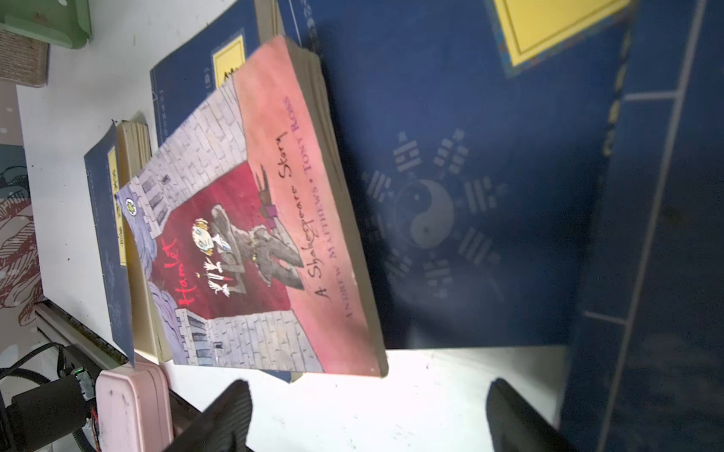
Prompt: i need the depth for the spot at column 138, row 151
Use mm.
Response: Around 242 millimetres.

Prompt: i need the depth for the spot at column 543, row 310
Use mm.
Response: Around 88 millimetres.

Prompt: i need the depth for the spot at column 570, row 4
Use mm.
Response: Around 75 millimetres.

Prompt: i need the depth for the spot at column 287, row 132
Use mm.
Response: Around 120 millimetres.

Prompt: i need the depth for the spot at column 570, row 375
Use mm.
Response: Around 78 millimetres.

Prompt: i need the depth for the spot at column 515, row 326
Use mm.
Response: Around 93 millimetres.

